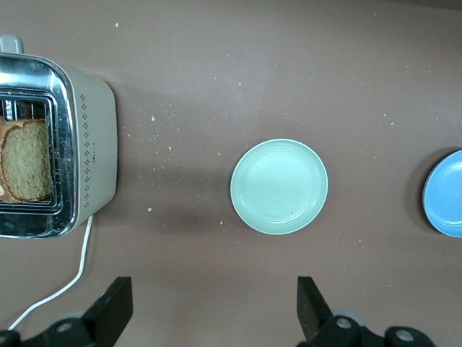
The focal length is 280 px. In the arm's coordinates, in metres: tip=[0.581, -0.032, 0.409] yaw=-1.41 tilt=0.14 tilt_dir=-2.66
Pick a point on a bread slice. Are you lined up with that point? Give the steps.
Bread slice: pixel (24, 153)
Spot straight below the gripper: (219, 162)
Error right in the image ~ -0.244 m
Error up in the image ~ 0.053 m
Image right, in the arm's axes = (cos(yaw), sin(yaw)) = (cos(-1.41), sin(-1.41)) = (0.160, -0.987)
Image up, in the arm's axes = (-sin(yaw), cos(yaw)) = (0.987, 0.160)
Move = error right * image right + error up * image up = -0.244 * (0.160, -0.987) + 0.053 * (0.987, 0.160) = (0.013, 0.249) m
Target = tip + move = (0.581, -0.032) + (0.013, 0.249) = (0.594, 0.217) m
Length of the move = sqrt(0.013**2 + 0.249**2) = 0.249 m
Lined up (within 0.02 m)? 0.249 >= 0.02, so no
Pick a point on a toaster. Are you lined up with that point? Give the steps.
Toaster: pixel (74, 101)
Spot straight below the gripper: (219, 162)
Error right in the image ~ -0.189 m
Error up in the image ~ 0.117 m
Image right, in the arm's axes = (cos(yaw), sin(yaw)) = (cos(-1.41), sin(-1.41)) = (0.160, -0.987)
Image up, in the arm's axes = (-sin(yaw), cos(yaw)) = (0.987, 0.160)
Move = error right * image right + error up * image up = -0.189 * (0.160, -0.987) + 0.117 * (0.987, 0.160) = (0.085, 0.205) m
Target = tip + move = (0.581, -0.032) + (0.085, 0.205) = (0.666, 0.173) m
Length of the move = sqrt(0.085**2 + 0.205**2) = 0.222 m
Lined up (within 0.02 m)? 0.222 >= 0.02, so no
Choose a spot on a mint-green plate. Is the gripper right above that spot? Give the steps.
Mint-green plate: pixel (279, 177)
Spot straight below the gripper: (219, 162)
Error right in the image ~ 0.123 m
Error up in the image ~ -0.033 m
Image right, in the arm's axes = (cos(yaw), sin(yaw)) = (cos(-1.41), sin(-1.41)) = (0.160, -0.987)
Image up, in the arm's axes = (-sin(yaw), cos(yaw)) = (0.987, 0.160)
Move = error right * image right + error up * image up = 0.123 * (0.160, -0.987) + (-0.033) * (0.987, 0.160) = (-0.013, -0.127) m
Target = tip + move = (0.581, -0.032) + (-0.013, -0.127) = (0.568, -0.159) m
Length of the move = sqrt((-0.013)**2 + (-0.127)**2) = 0.128 m
Lined up (within 0.02 m)? 0.128 >= 0.02, so no
